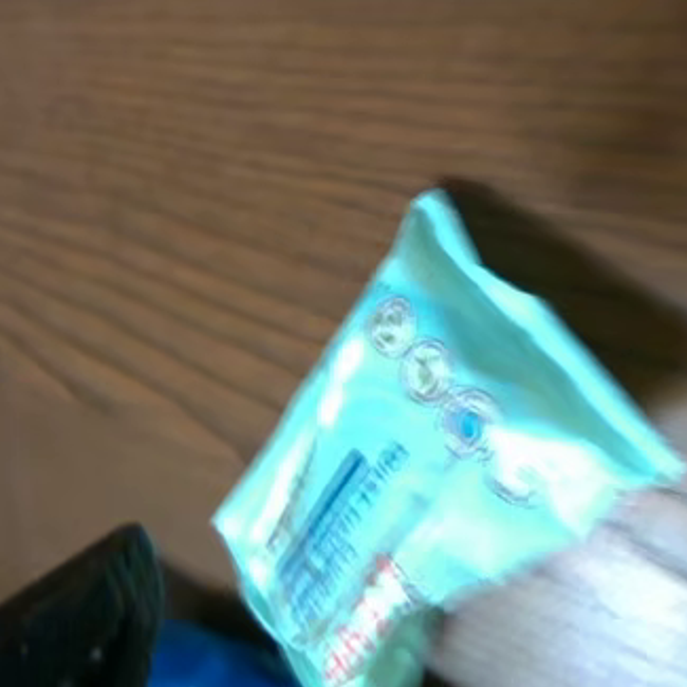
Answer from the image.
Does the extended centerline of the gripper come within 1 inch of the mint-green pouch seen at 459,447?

Yes.

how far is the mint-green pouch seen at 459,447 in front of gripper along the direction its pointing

0.050 metres.

